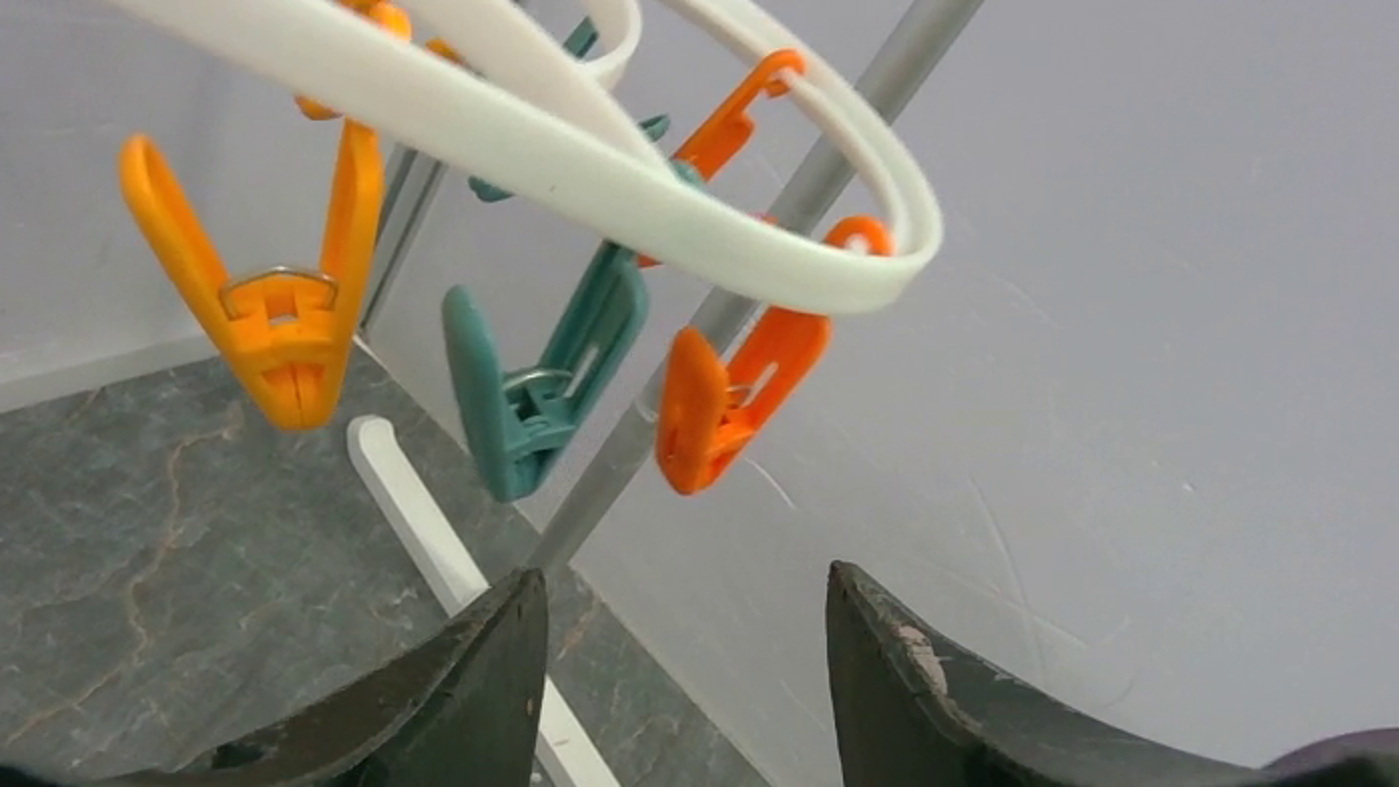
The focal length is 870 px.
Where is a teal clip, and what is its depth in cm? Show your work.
Position in the image: (524, 408)
Endpoints: (458, 401), (626, 353)
Size in the image = sqrt((626 - 458)^2 + (401 - 353)^2) = 175 px
Actual size ≈ 3.0 cm
Depth = focal length * actual size / size in the image = 870 * 3.0 / 175 = 14.9 cm
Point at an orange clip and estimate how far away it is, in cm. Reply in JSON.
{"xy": [721, 402], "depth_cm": 16.3}
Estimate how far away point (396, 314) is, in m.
0.735
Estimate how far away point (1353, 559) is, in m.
0.464
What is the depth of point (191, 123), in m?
0.496
